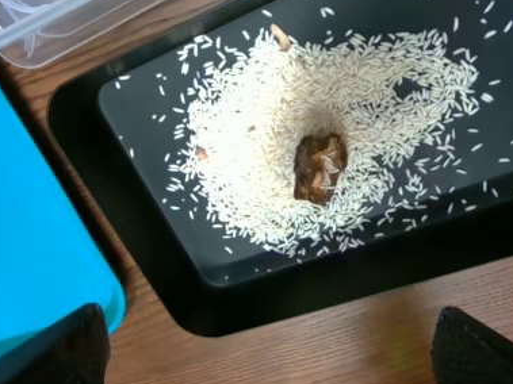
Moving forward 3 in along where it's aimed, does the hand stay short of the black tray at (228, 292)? Yes.
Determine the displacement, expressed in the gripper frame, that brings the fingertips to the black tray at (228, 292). Left 3.1 cm, down 14.5 cm, forward 18.3 cm.
